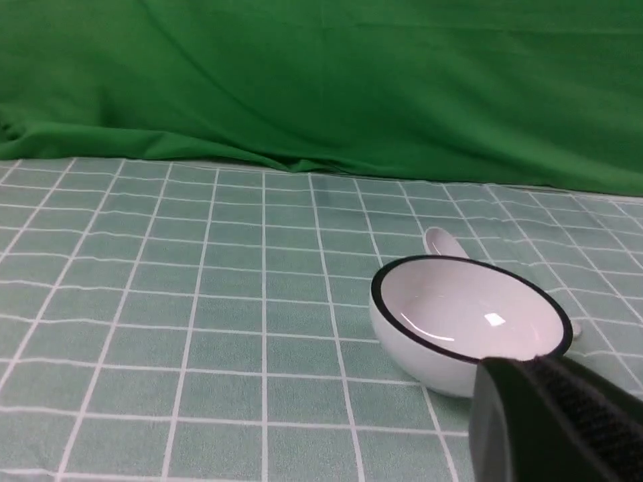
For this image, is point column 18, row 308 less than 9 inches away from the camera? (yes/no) No.
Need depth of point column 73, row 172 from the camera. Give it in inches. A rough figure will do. 22 inches.
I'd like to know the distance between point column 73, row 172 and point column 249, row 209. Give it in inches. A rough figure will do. 7 inches.
